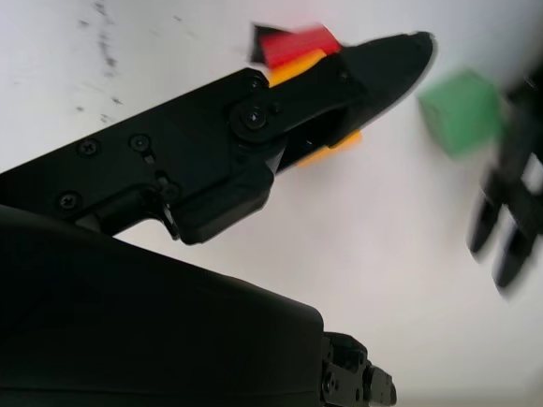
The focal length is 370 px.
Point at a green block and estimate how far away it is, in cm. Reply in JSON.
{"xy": [459, 107], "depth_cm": 28.4}
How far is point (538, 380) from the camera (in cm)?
79.8
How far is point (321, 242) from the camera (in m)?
0.423
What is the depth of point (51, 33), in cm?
25.5
